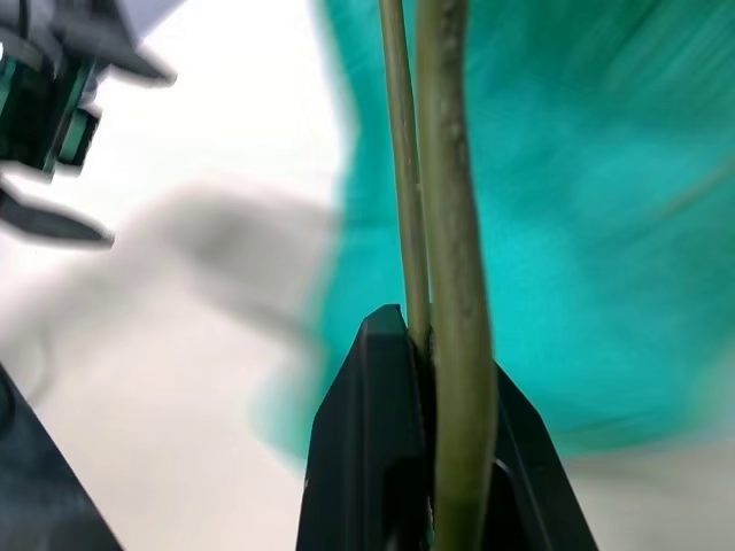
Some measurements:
Which one's further back, point (420,331) or point (84,110)?
[A] point (420,331) [B] point (84,110)
[B]
Report the depth value at point (384,421).
[A] 4 cm [B] 6 cm
[B]
Say whether point (241,217) sits closer to the lens than point (378,419) does.
[A] Yes [B] No
[B]
For point (75,158) and point (424,445), how much farther from the camera is the first?
[A] 10 cm [B] 18 cm
[B]
Between point (420,331) and point (75,158), how far is it?
[A] 36 cm [B] 24 cm
[B]
